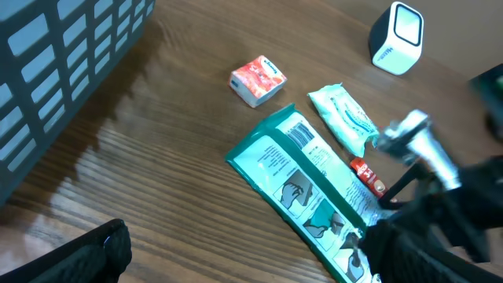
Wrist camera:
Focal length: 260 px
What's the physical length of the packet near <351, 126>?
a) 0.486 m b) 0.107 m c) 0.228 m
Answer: b
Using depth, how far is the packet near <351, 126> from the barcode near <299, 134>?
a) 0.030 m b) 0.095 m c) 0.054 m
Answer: b
